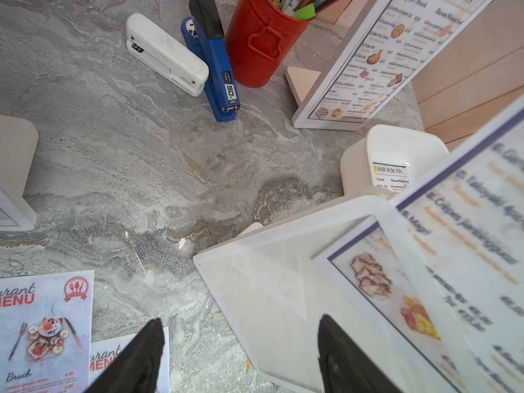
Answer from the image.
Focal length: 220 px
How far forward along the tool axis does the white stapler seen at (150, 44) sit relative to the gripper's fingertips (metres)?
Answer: about 0.246 metres
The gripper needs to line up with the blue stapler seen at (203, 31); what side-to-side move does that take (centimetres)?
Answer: 4.7 centimetres left
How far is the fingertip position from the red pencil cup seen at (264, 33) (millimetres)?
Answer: about 293 millimetres
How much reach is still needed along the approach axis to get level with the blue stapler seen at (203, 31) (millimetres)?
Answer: about 278 millimetres
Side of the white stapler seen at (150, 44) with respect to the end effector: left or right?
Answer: left
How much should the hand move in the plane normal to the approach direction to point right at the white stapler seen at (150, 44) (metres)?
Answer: 0.105 metres left, then 0.125 metres up
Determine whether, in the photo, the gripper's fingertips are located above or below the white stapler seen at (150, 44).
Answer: below
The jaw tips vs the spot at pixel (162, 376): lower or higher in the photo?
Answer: higher
